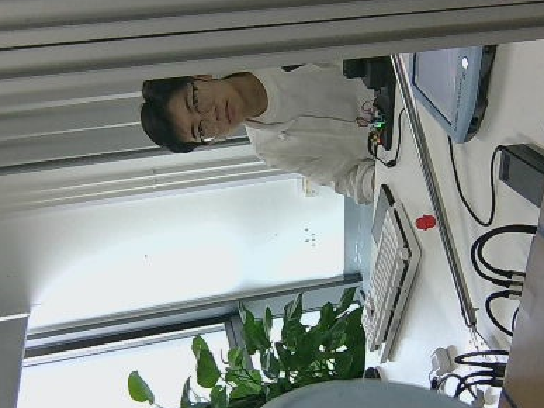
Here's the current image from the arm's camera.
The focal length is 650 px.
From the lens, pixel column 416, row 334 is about 128 cm away.
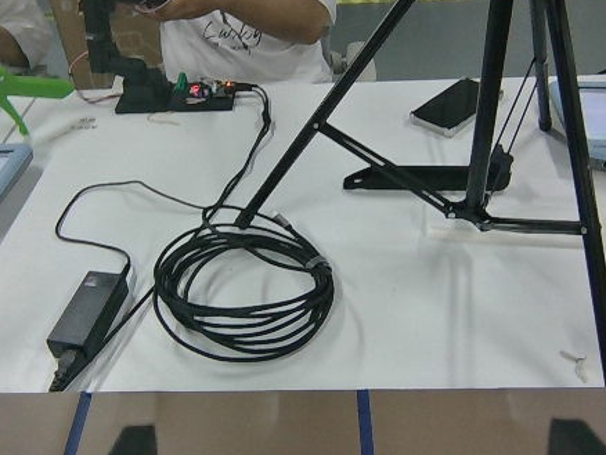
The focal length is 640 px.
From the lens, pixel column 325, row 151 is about 96 cm away.
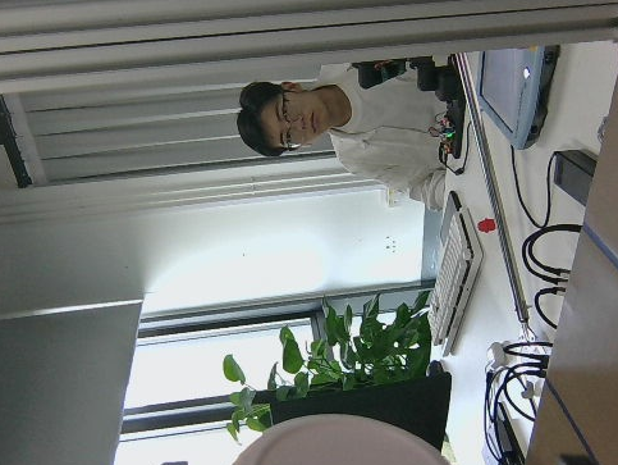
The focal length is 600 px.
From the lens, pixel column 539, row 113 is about 85 cm away.
